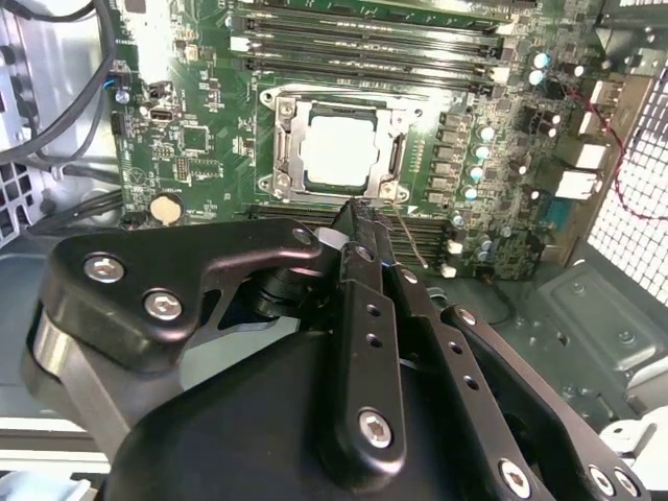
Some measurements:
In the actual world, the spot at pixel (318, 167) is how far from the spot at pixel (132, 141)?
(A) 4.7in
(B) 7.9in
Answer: A
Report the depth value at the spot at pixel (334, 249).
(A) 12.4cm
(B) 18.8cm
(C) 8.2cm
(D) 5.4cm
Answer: A
